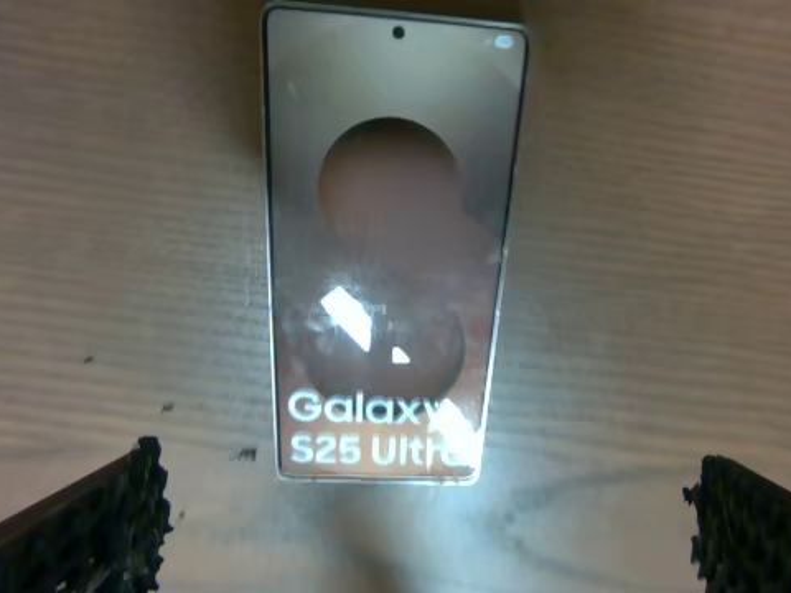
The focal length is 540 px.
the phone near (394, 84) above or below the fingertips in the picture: Above
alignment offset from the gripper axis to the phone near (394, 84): Left by 1.4 cm, up by 5.9 cm
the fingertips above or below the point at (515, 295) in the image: Below
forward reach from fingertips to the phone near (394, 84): 9.6 cm
